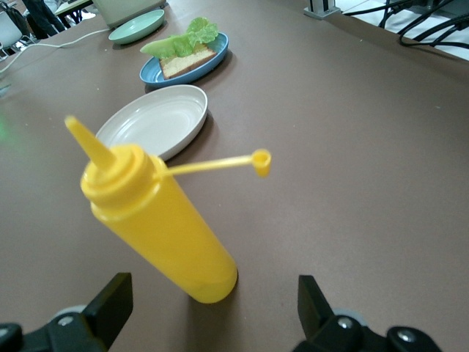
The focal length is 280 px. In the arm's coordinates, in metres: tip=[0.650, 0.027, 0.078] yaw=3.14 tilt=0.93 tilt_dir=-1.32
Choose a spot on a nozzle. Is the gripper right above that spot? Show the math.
Nozzle: pixel (101, 157)
Where the gripper would land: (254, 322)
Error right in the picture ≈ -0.030 m
Error up in the picture ≈ 0.033 m
Picture right, in the arm's axes = (cos(yaw), sin(yaw)) = (cos(3.14), sin(3.14)) = (-1.000, 0.002)
Picture up, in the arm's axes = (-sin(yaw), cos(yaw)) = (-0.002, -1.000)
Move = error right × picture right + error up × picture up = -0.030 × (-1.000, 0.002) + 0.033 × (-0.002, -1.000) = (0.030, -0.033) m
New position = tip + move = (0.650, 0.027) + (0.030, -0.033) = (0.680, -0.006) m
Distance to move = √(0.030² + (-0.033)²) = 0.045 m
Lined up (within 0.02 m)? 0.045 ≥ 0.02, so no
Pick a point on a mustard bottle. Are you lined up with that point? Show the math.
Mustard bottle: pixel (134, 193)
Where the gripper would land: (254, 322)
Error right in the picture ≈ -0.022 m
Error up in the picture ≈ 0.023 m
Picture right, in the arm's axes = (cos(yaw), sin(yaw)) = (cos(3.14), sin(3.14)) = (-1.000, 0.002)
Picture up, in the arm's axes = (-sin(yaw), cos(yaw)) = (-0.002, -1.000)
Move = error right × picture right + error up × picture up = -0.022 × (-1.000, 0.002) + 0.023 × (-0.002, -1.000) = (0.022, -0.023) m
New position = tip + move = (0.650, 0.027) + (0.022, -0.023) = (0.672, 0.004) m
Distance to move = √(0.022² + (-0.023)²) = 0.032 m
Lined up (within 0.02 m)? 0.032 ≥ 0.02, so no
